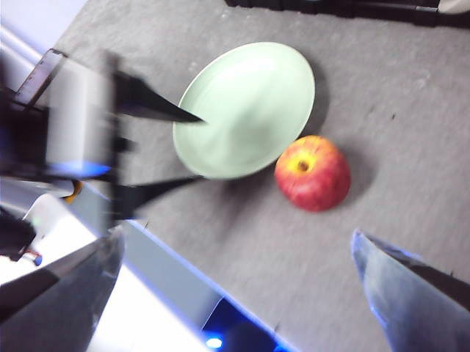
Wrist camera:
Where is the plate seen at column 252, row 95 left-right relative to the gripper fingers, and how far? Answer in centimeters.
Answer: right 1.7 cm
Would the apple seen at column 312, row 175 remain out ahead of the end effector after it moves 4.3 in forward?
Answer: yes
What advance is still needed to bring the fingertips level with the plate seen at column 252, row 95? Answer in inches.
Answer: approximately 13.9 in
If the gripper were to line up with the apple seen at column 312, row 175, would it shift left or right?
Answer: right
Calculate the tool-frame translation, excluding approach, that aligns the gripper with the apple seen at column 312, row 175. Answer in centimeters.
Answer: right 6.7 cm; down 3.9 cm
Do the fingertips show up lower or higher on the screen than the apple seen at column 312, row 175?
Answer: lower
